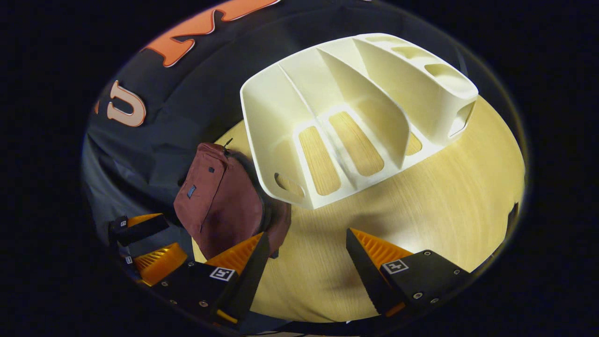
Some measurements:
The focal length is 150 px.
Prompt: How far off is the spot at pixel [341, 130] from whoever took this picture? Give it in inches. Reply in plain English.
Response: The spot at pixel [341, 130] lies at roughly 11 inches from the camera.

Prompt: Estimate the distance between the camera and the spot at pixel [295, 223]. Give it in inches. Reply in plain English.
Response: The distance from the camera to the spot at pixel [295, 223] comes out to 11 inches.

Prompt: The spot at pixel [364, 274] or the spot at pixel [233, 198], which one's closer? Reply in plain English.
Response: In the depth comparison of the spot at pixel [233, 198] and the spot at pixel [364, 274], the closer one is the spot at pixel [364, 274].

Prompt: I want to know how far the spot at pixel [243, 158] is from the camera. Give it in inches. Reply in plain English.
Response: Looking through the camera, the spot at pixel [243, 158] is about 12 inches away.

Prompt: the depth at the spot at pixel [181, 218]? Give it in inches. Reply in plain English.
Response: The distance from the camera to the spot at pixel [181, 218] is 11 inches.

